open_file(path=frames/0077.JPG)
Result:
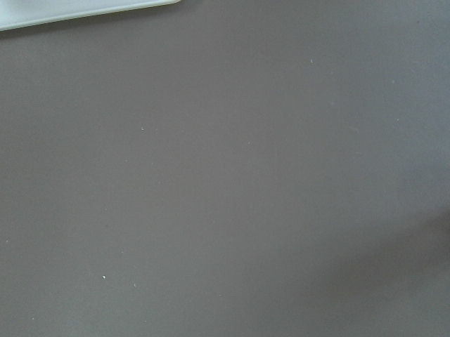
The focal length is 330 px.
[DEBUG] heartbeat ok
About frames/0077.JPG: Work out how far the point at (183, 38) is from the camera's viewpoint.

0.382 meters

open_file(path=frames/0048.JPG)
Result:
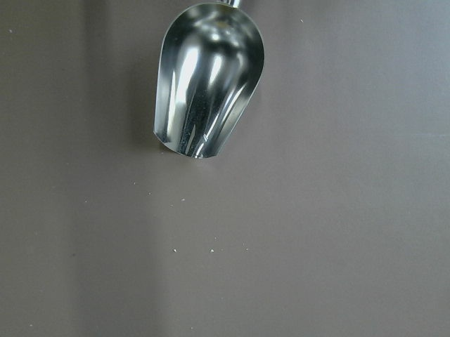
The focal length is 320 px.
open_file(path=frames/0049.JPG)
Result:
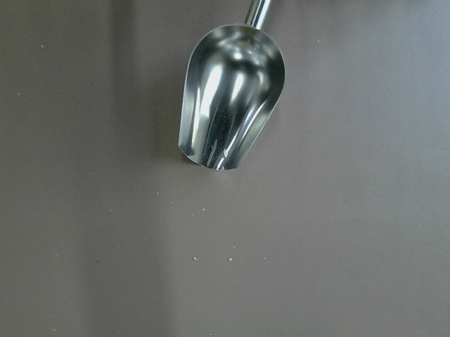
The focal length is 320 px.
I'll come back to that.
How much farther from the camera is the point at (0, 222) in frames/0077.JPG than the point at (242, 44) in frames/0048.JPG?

0.089 meters

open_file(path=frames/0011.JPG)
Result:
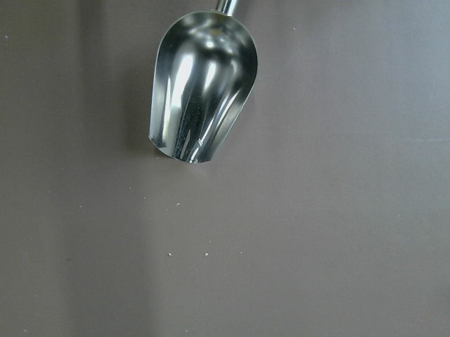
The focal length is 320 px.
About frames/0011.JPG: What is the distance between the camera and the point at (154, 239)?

0.347 meters

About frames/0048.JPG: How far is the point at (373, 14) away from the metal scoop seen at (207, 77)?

0.192 meters

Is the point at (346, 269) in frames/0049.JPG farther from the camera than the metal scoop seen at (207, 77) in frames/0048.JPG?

yep

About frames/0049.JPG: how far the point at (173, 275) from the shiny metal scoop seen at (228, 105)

0.193 meters

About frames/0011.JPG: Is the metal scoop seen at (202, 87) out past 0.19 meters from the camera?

yep

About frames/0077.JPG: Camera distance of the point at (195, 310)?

0.384 meters

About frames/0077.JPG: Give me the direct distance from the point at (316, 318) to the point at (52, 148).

0.369 meters

